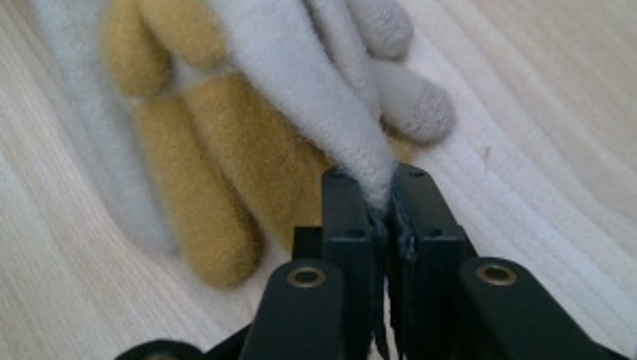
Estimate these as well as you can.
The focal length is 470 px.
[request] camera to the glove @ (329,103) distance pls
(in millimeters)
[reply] 102 mm.
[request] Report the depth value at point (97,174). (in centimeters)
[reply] 16 cm.
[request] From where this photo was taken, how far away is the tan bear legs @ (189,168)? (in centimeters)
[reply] 13 cm.
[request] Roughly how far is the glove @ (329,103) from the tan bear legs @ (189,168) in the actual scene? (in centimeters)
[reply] 5 cm.
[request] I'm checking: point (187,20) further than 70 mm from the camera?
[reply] Yes.
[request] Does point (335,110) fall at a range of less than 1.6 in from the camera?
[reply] No.
